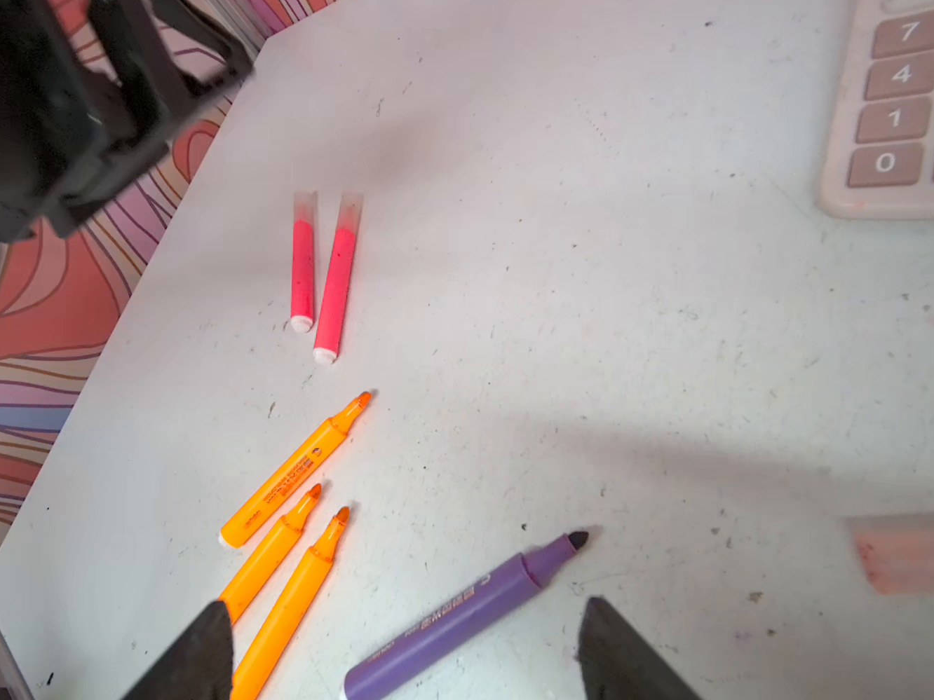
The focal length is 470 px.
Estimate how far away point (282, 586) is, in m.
0.255
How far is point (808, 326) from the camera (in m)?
0.172
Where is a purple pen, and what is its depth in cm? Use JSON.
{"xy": [520, 578], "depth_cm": 17.9}
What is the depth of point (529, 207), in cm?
26.8
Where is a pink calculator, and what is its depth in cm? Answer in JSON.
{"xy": [923, 76], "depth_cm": 16.6}
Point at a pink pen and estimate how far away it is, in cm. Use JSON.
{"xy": [306, 198], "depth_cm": 40.3}
